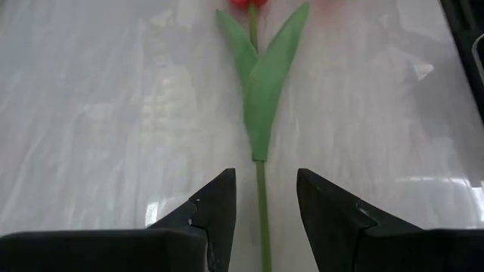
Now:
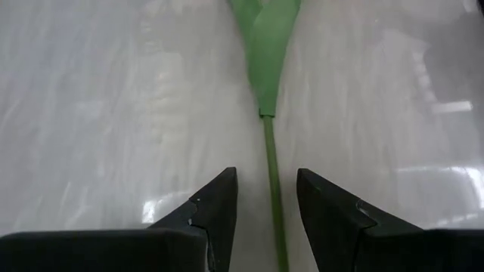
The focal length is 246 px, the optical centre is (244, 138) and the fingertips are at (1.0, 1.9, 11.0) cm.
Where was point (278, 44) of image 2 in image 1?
[272, 94]
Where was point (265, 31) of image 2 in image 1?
[260, 82]
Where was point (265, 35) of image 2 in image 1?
[259, 87]
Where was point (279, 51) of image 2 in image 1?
[273, 98]
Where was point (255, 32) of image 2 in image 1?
[252, 81]
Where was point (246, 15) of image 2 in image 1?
[243, 62]
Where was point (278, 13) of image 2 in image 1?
[273, 64]
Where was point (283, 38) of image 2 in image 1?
[277, 87]
